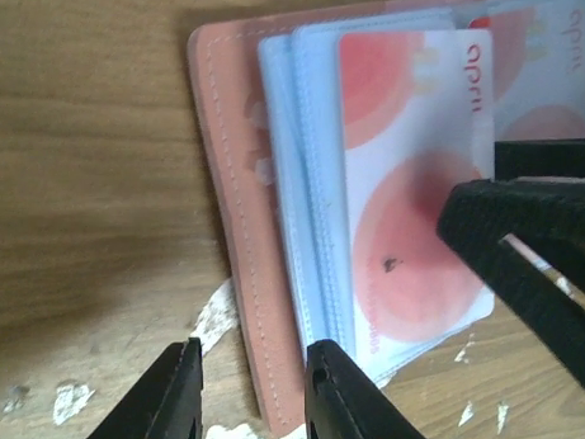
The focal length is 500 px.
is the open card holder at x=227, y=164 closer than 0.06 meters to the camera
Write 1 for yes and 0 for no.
0
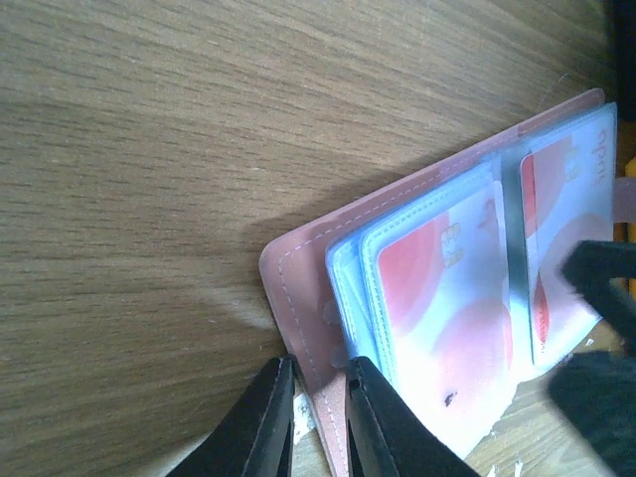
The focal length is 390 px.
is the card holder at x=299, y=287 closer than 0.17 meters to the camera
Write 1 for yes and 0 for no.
1
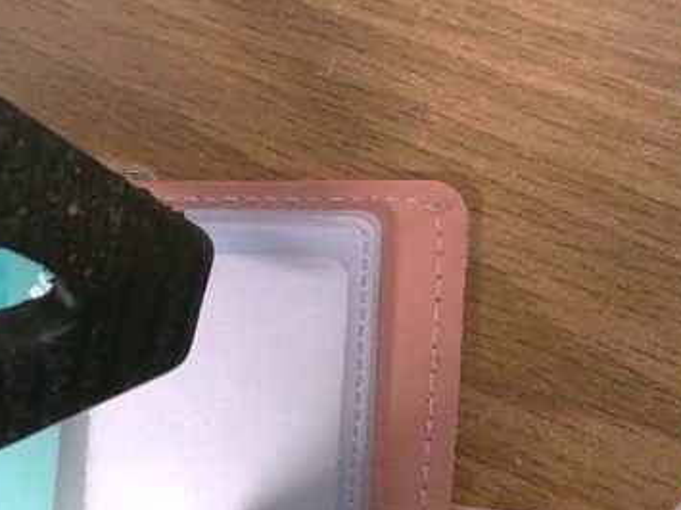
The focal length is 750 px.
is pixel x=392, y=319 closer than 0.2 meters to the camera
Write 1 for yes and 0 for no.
1
